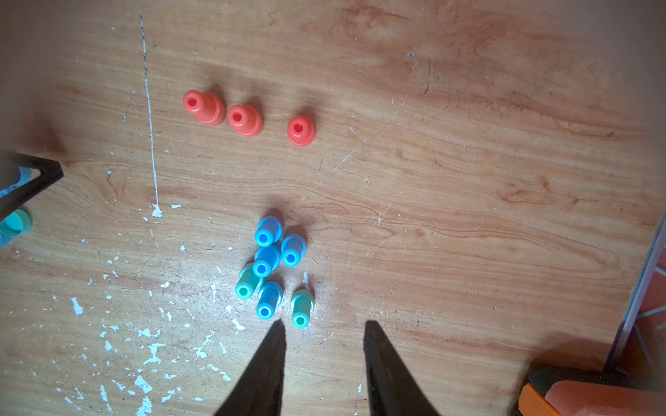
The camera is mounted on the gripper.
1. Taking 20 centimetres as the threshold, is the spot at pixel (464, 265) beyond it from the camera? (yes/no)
yes
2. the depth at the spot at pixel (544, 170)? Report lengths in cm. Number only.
24.8
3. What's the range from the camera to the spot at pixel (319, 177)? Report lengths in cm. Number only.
24.3
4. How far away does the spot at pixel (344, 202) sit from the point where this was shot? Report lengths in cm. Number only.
24.7
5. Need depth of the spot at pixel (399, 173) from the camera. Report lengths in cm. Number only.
24.4
